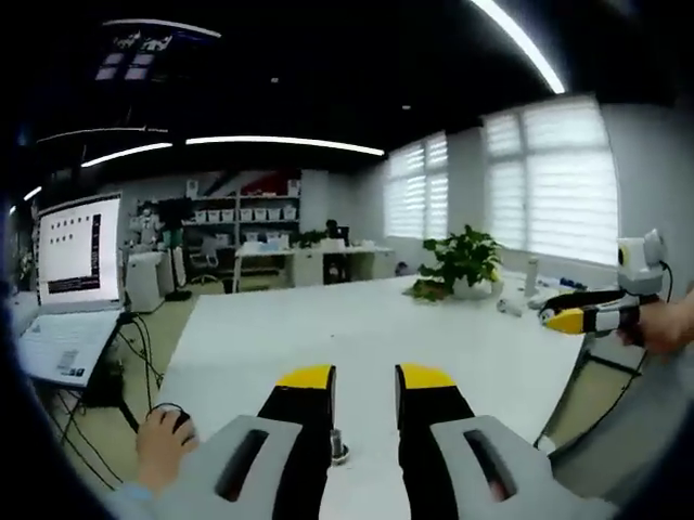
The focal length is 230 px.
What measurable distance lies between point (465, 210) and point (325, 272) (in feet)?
8.878

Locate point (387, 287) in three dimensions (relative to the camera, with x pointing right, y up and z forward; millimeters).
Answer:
(147, -130, 1274)

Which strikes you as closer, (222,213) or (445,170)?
(445,170)

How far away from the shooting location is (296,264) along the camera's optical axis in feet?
10.118

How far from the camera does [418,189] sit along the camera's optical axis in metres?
3.863

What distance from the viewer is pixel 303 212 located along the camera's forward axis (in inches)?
211.38

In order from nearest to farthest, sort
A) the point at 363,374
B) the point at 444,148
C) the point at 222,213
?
the point at 363,374 → the point at 444,148 → the point at 222,213

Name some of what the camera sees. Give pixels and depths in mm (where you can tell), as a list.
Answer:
- threaded stud [337,446]: 238 mm
- potted plant [464,260]: 969 mm
- laptop [67,275]
- white bench [357,325]: 763 mm
- mouse [181,418]

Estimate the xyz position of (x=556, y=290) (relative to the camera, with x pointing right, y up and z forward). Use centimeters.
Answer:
(129.6, -17.6, 110.2)

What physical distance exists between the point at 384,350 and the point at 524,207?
2.520 metres

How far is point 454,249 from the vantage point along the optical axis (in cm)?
107.4

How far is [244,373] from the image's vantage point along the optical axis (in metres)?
0.443

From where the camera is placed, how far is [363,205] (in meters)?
5.581

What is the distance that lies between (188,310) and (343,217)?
14.216 feet

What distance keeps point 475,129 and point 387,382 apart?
3.405 m

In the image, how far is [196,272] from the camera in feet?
12.601

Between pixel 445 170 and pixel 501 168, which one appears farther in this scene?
pixel 445 170

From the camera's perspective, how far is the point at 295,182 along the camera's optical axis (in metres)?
5.244
